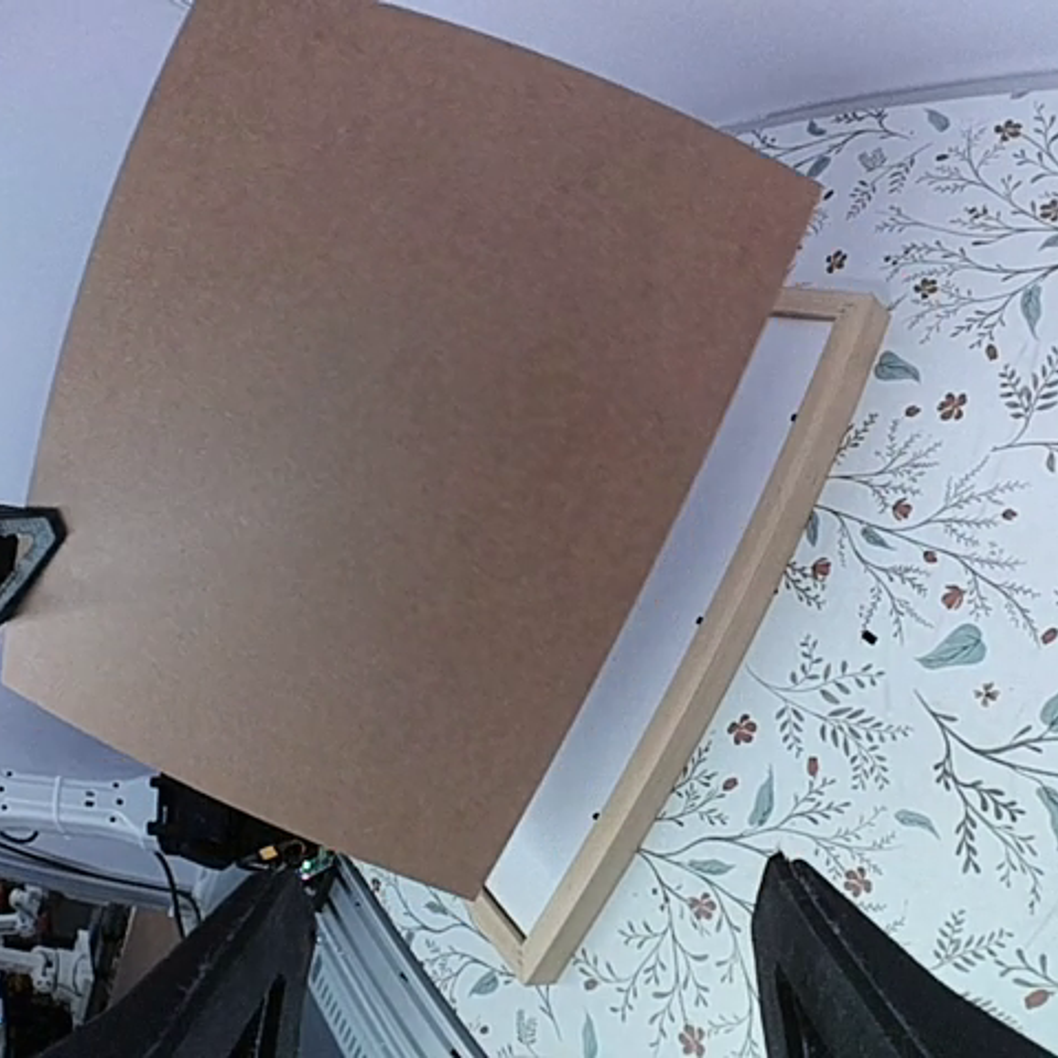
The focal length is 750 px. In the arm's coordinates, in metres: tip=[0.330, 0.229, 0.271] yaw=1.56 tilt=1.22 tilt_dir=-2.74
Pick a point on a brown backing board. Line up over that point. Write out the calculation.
Brown backing board: at (428, 296)
Going straight down, the gripper lands at: (1006, 885)
Error right in the picture ≈ -0.093 m
Error up in the picture ≈ 0.243 m
Picture right, in the arm's axes = (cos(yaw), sin(yaw)) = (cos(1.56), sin(1.56)) = (0.011, 1.000)
Picture up, in the arm's axes = (-sin(yaw), cos(yaw)) = (-1.000, 0.011)
Move = error right × picture right + error up × picture up = -0.093 × (0.011, 1.000) + 0.243 × (-1.000, 0.011) = (-0.244, -0.090) m
Target = tip + move = (0.330, 0.229) + (-0.244, -0.090) = (0.086, 0.139) m
Distance to move = √((-0.244)² + (-0.090)²) = 0.260 m
Lined up before the move (within 0.02 m)? 0.260 ≥ 0.02, so no
